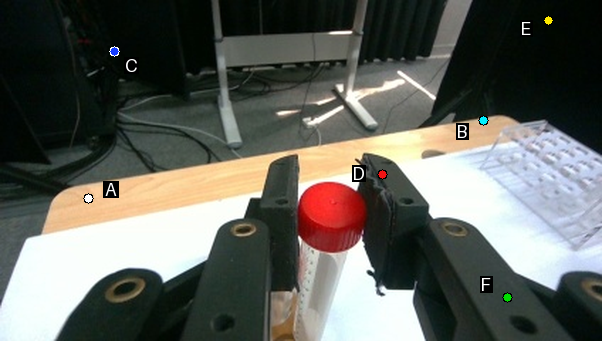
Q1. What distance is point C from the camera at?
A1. Around 168.8 centimeters.

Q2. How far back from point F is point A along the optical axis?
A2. 34.2 centimeters.

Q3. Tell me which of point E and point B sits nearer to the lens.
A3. Looks like point B.

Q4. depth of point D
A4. Approximately 8.7 centimeters.

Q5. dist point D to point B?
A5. roughly 63.8 centimeters

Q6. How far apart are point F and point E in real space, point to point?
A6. I'd say 149.7 centimeters.

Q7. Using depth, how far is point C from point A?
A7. It's about 165.3 centimeters.

